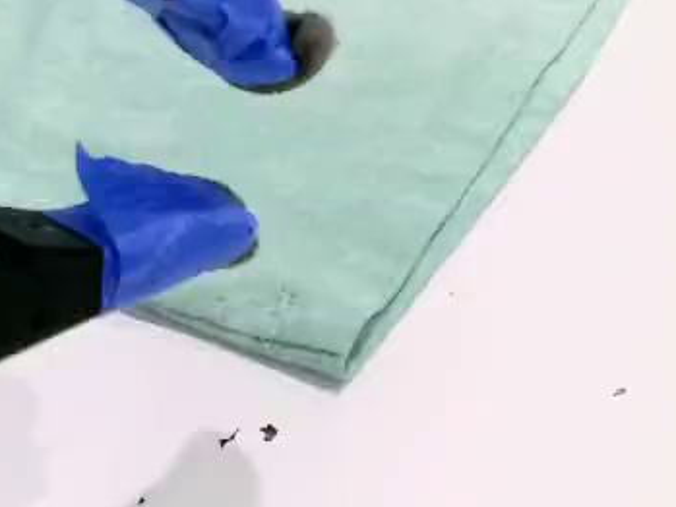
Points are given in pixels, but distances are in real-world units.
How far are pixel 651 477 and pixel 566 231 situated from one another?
82 mm

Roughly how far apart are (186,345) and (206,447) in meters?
0.034

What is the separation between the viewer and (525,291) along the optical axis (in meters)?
0.232

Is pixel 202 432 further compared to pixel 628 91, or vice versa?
pixel 628 91

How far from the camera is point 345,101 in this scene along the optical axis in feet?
0.938

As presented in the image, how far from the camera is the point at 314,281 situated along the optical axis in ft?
0.775

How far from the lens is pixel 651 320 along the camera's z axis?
223 mm

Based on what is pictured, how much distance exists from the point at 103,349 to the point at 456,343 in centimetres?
10.4

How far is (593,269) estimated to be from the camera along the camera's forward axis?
23.5 centimetres

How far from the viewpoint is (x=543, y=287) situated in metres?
0.232

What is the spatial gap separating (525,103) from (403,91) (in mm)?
44

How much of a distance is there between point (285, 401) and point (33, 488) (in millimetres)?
72

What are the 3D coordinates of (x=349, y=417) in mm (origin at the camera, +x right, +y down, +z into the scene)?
(3, 45, 208)

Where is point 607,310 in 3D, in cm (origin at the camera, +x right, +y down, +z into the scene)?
(7.8, 1.7, 22.6)

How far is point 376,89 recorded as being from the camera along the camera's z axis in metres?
0.289

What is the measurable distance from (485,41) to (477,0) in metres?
0.027

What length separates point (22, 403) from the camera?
0.216 m

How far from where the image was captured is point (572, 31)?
307mm

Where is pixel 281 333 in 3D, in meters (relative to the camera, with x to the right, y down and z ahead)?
(-0.017, 0.024, 0.225)
